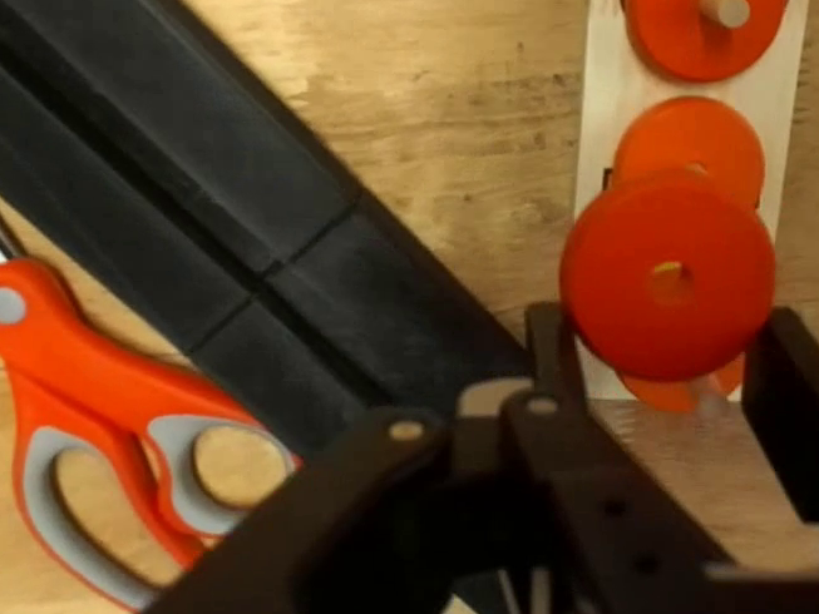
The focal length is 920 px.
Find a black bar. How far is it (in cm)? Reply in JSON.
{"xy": [193, 177], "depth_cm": 22.6}
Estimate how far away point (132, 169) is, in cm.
22.7
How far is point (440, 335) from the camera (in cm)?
24.2
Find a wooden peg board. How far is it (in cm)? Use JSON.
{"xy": [612, 78], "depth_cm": 22.6}
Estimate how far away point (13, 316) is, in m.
0.243
